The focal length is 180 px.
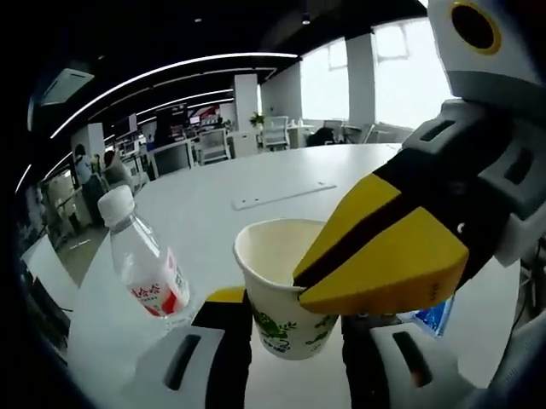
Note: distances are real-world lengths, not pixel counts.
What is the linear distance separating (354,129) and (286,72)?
3.342 m

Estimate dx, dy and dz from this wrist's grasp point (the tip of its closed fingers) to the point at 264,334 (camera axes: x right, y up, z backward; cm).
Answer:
(-1.2, -1.8, 4.3)

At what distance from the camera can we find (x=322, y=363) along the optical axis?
13.0 cm

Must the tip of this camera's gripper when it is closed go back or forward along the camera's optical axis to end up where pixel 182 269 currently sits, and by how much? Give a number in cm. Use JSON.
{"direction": "forward", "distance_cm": 12.5}

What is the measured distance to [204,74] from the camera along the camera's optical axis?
3.504 metres

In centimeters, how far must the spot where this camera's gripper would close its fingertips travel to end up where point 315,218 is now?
25.2

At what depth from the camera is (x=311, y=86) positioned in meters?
3.462

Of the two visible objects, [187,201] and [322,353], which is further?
[187,201]

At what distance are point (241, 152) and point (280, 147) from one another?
75.8cm

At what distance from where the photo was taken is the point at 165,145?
1.387m

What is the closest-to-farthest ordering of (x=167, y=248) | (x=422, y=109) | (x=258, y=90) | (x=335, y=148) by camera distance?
(x=167, y=248) → (x=335, y=148) → (x=422, y=109) → (x=258, y=90)

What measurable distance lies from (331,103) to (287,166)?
3.298 meters

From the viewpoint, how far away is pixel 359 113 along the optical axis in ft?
8.591

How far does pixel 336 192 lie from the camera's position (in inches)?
18.64

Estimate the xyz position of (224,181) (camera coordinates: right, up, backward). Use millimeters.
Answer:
(-234, 100, -607)

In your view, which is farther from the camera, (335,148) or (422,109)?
(422,109)

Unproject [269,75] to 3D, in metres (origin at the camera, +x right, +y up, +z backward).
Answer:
(-0.704, 4.393, -4.668)

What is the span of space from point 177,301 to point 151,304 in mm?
26

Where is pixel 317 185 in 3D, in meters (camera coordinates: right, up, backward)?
(0.080, 0.073, -0.525)

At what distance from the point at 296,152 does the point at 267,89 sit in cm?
574.6

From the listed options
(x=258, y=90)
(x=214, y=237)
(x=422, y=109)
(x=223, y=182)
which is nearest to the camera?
(x=214, y=237)

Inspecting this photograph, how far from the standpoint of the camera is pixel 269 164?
773 mm

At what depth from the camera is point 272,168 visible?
0.710 meters

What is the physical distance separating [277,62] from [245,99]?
151.6cm

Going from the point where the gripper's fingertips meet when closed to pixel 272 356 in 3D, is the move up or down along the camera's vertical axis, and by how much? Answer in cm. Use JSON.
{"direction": "down", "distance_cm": 10.0}

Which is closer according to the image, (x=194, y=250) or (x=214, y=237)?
(x=194, y=250)

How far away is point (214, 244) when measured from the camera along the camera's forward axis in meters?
0.309
